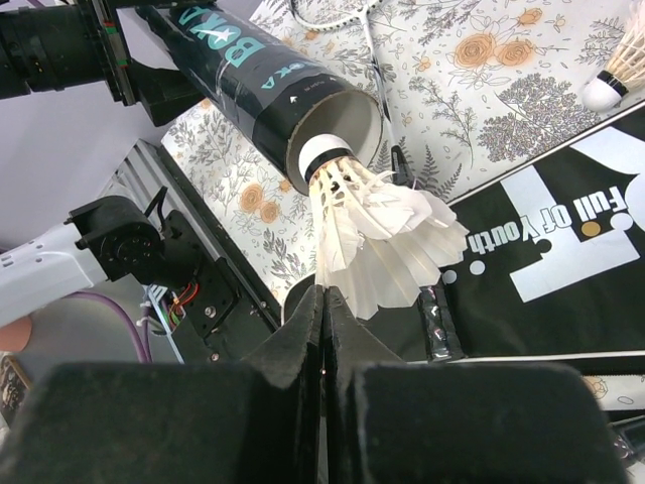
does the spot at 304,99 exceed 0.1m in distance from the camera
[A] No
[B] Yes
[B] Yes
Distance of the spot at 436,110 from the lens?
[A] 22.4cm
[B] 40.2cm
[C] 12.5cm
[B] 40.2cm
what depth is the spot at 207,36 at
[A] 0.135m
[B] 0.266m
[B] 0.266m
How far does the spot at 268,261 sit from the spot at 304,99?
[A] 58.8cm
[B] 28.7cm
[B] 28.7cm
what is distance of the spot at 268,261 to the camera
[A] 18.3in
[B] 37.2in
[A] 18.3in
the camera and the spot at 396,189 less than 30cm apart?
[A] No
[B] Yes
[B] Yes
